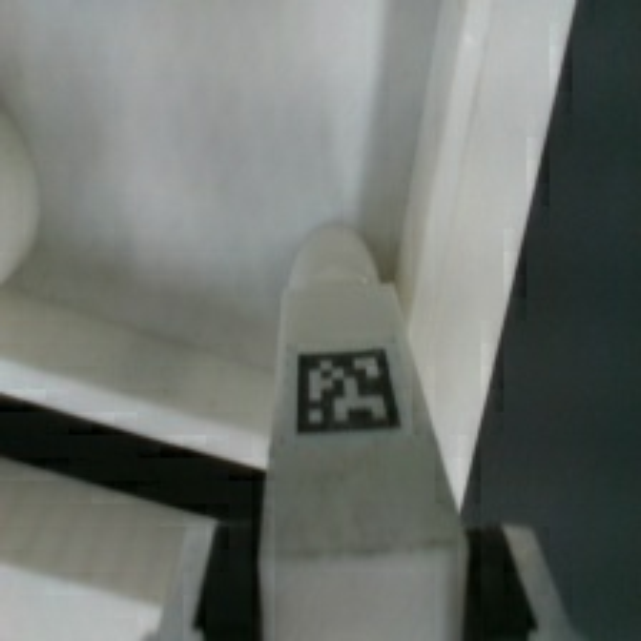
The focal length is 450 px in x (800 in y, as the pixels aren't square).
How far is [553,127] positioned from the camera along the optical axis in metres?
0.150

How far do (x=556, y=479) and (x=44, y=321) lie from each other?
0.192 meters

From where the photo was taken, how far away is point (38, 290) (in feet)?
0.497

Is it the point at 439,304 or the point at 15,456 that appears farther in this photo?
the point at 15,456

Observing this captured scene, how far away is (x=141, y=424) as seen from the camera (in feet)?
0.469

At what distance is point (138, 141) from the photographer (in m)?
0.141

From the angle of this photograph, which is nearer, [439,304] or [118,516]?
[439,304]

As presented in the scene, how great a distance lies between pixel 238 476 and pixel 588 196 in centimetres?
13.8

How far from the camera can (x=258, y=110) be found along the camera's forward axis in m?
0.141

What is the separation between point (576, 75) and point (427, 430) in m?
0.106

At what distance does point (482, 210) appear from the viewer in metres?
0.126

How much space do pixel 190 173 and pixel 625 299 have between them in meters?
0.156

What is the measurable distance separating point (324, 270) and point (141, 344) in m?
0.067

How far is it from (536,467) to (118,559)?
159mm

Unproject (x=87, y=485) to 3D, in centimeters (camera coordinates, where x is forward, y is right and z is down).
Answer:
(16.9, -8.9, 3.6)

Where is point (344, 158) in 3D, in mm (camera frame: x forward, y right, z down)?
(146, 6, -29)

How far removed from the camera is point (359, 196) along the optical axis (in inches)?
5.88

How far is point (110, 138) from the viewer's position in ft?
0.462

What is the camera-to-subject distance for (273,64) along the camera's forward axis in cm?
13.8

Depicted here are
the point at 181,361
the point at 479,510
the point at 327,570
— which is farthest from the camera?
the point at 479,510

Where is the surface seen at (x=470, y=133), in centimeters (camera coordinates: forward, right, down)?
(12.2, 3.9, -2.8)

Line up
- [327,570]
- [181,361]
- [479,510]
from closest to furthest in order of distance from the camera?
[327,570] → [181,361] → [479,510]

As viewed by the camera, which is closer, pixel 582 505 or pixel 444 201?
pixel 444 201
